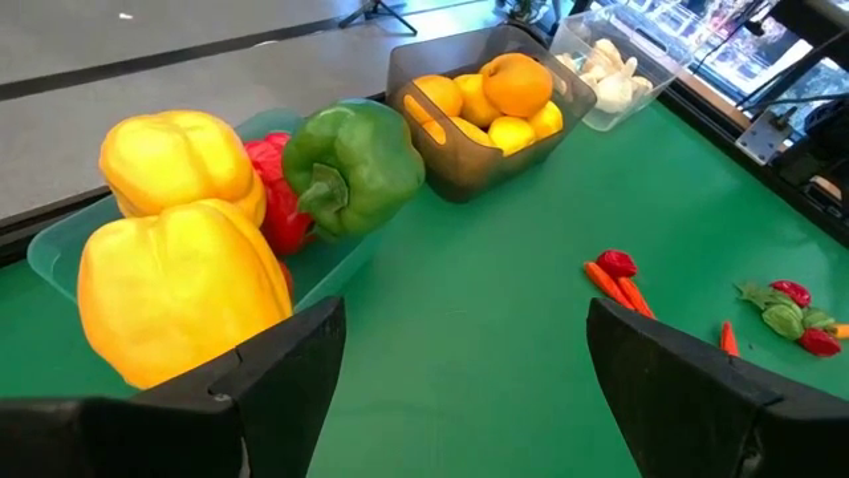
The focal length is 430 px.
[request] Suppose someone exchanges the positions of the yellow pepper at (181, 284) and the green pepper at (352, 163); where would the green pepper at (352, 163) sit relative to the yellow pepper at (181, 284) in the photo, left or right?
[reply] Left
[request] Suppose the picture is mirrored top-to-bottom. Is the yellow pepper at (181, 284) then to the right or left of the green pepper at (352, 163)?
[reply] Left
